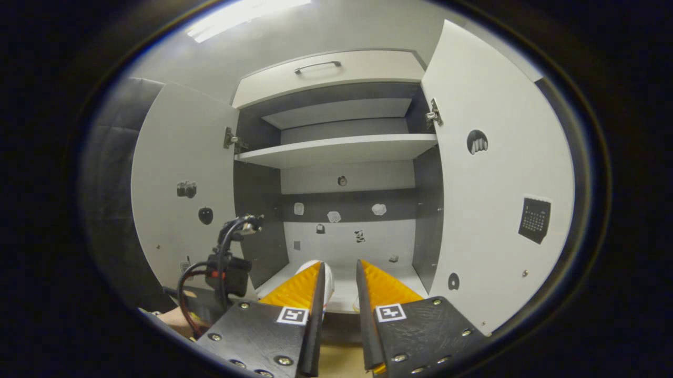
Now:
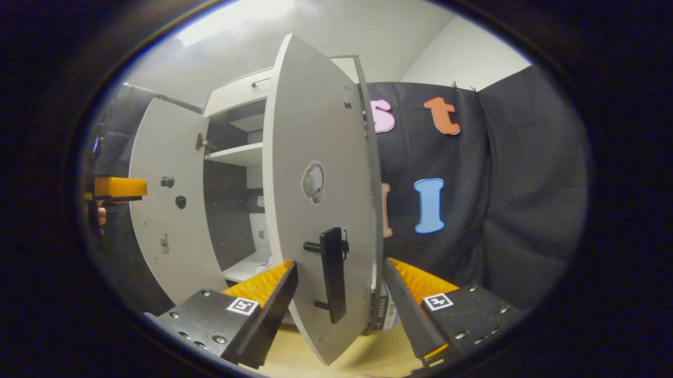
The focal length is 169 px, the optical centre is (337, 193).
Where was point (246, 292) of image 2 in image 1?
on the gripper
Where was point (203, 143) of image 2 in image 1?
[232, 140]
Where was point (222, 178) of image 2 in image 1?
[255, 182]
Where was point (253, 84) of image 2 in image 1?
[297, 70]
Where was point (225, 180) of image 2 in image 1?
[258, 185]
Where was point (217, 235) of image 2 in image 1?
[250, 250]
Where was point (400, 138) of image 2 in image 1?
hidden
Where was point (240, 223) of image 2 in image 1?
[274, 234]
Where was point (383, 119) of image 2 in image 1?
hidden
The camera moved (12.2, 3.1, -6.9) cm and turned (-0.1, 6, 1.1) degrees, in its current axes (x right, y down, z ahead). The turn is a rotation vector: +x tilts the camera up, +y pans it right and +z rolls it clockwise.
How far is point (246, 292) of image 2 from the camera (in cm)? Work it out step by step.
In image 1: it moves with the camera, so can't triangulate
Estimated depth ≈ 8.2 cm
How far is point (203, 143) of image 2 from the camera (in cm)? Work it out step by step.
In image 1: (232, 140)
Lens distortion: too large to triangulate
Estimated depth ≈ 39.9 cm
